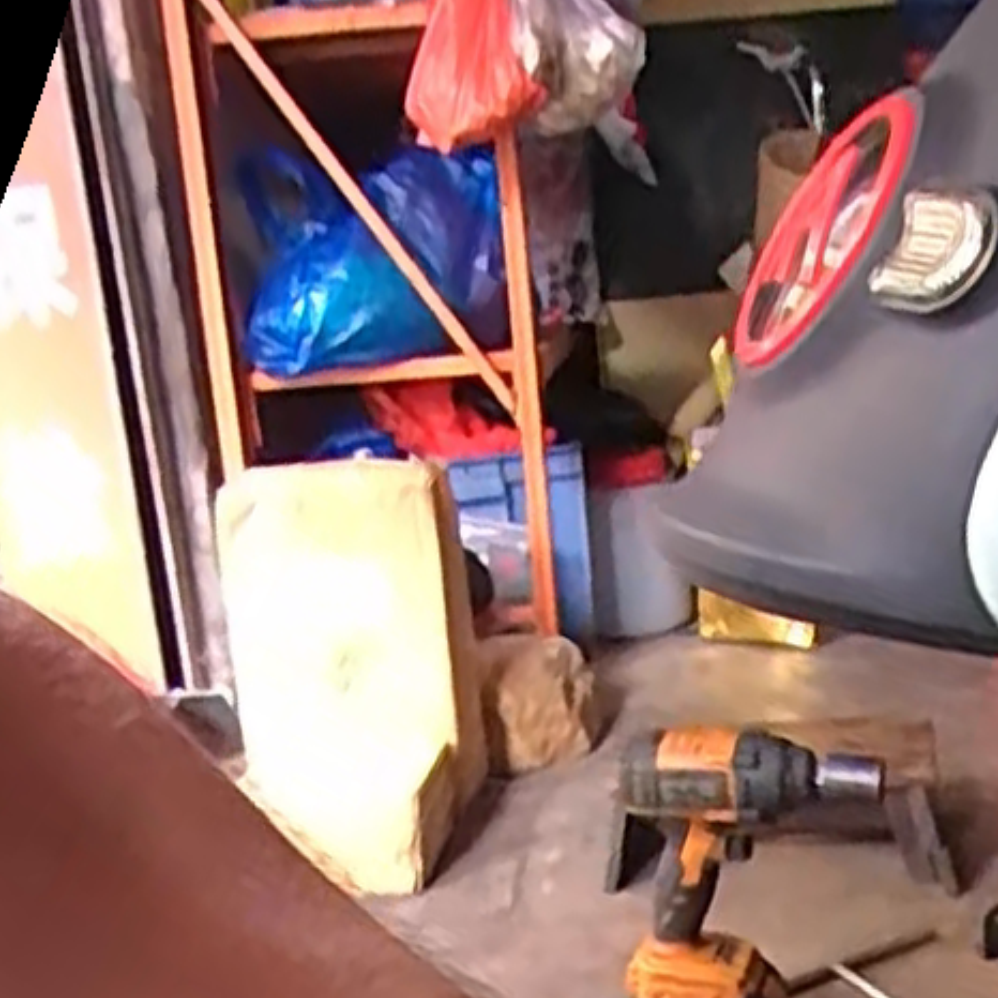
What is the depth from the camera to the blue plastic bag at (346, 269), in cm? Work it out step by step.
Edge pixels: (249, 303), (507, 303)
Actual span across the view ≈ 31.0 cm
Apparent span = 507 - 249 = 258 px
Focal length ≈ 1390 px
Depth = focal length · actual span / apparent span = 1390 · 31.0 / 258 = 167.0 cm
